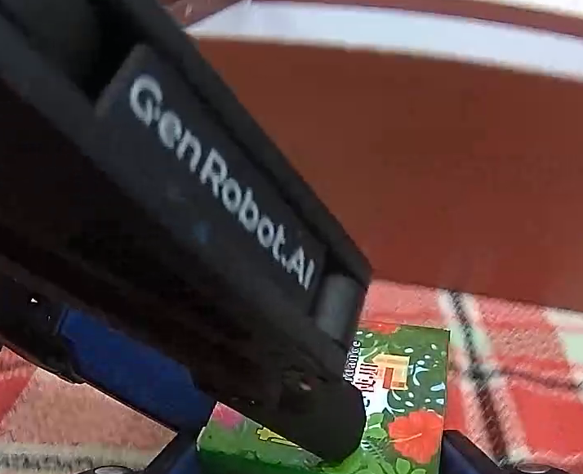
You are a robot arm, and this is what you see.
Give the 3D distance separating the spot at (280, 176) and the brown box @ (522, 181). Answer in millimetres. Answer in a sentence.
Between the spot at (280, 176) and the brown box @ (522, 181), the distance is 171mm.
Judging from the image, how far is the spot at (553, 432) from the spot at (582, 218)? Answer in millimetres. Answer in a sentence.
The spot at (553, 432) and the spot at (582, 218) sit about 90mm from each other.
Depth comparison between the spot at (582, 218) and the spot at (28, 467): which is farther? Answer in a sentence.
Of the spot at (582, 218) and the spot at (28, 467), the more remote from the camera is the spot at (582, 218).
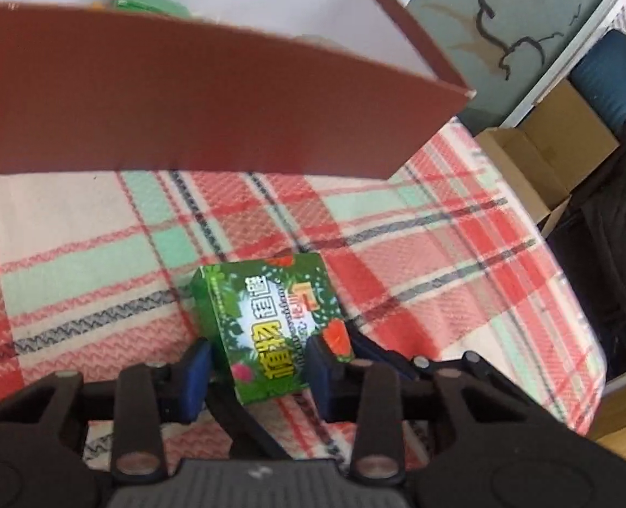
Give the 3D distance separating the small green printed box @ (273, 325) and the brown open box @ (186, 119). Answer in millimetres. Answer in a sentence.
Between the small green printed box @ (273, 325) and the brown open box @ (186, 119), the distance is 106mm.
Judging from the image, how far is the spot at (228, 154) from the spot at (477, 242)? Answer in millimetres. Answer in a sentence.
The spot at (228, 154) and the spot at (477, 242) sit about 212mm from each other.
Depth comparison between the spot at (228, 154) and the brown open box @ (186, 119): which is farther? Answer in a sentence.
Of the spot at (228, 154) and the brown open box @ (186, 119), the more remote from the camera is the spot at (228, 154).
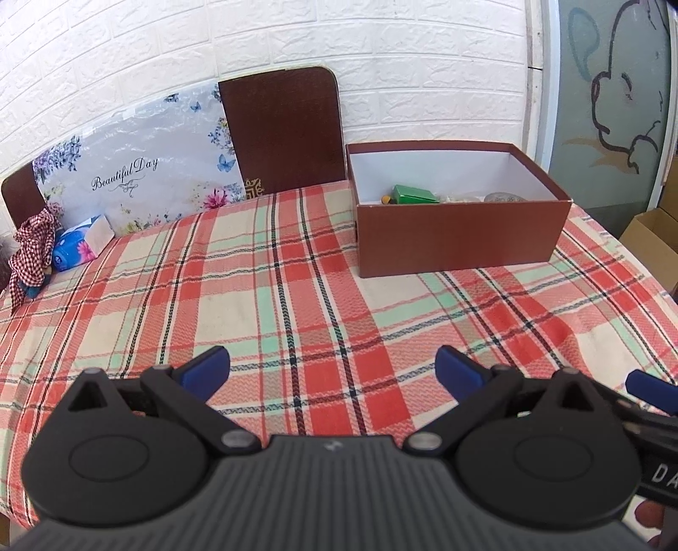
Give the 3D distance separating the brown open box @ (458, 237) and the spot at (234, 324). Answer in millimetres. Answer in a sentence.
Between the brown open box @ (458, 237) and the spot at (234, 324), the distance is 272mm.
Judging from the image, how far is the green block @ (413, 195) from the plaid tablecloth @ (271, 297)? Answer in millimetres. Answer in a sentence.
The green block @ (413, 195) and the plaid tablecloth @ (271, 297) sit about 239mm from each other.
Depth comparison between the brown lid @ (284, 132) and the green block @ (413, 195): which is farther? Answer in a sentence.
Of the brown lid @ (284, 132) and the green block @ (413, 195), the more remote from the camera is the brown lid.
